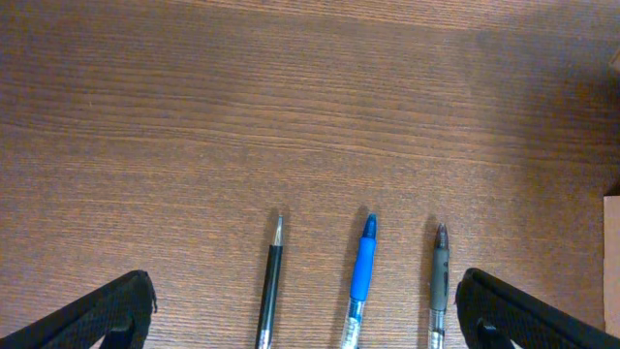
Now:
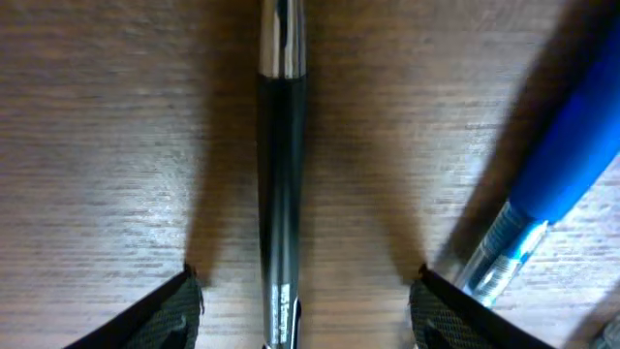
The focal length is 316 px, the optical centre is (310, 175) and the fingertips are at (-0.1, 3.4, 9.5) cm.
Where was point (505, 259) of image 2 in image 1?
[352, 319]
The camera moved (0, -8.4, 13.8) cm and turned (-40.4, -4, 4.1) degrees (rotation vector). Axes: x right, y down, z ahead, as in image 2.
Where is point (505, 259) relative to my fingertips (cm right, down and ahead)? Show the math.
Match in image 1: (352, 319)
Lens distortion: small
With the camera's turn undone = (352, 319) rotated by (40.4, 4, -4.1) degrees = (375, 81)
Shift in y = 81 − 259 = -178 px
Pixels from centre = 81 − 175 = -94 px
Depth = (focal length × move down − pixels from centre × move ahead) ÷ shift = (316 × (-8.4) − (-94) × 13.8) ÷ (-178) = (-2654.4 − (-1297.2)) ÷ (-178) = -1357.2 ÷ (-178) = 7.6 cm
Right of the camera = (x − centre x) × depth ÷ focal length = (505 − 310) × 7.6 ÷ 316 = 4.7 cm
Down from the camera = (y − centre y) × depth ÷ focal length = (259 − 175) × 7.6 ÷ 316 = 2.0 cm
From the fingertips = (right, down, depth) − fingertips = (4.7, 2.0, 7.6) − (-0.1, 3.4, 9.5) = (4.8, -1.4, -1.9) cm
Between the fingers? no
